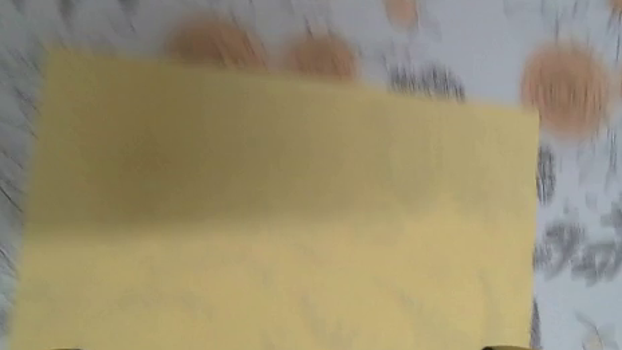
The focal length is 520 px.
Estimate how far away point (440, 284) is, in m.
0.204
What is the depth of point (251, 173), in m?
0.197
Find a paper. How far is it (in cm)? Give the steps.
Location: (282, 260)
Opposite edges: (20, 270), (526, 326)
Size in the image = sqrt((526 - 20)^2 + (326 - 270)^2) = 509 px
Real size ≈ 19.4 cm
Distance = focal length * real size / size in the image = 520 * 19.4 / 509 = 19.8 cm
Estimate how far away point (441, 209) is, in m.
0.206
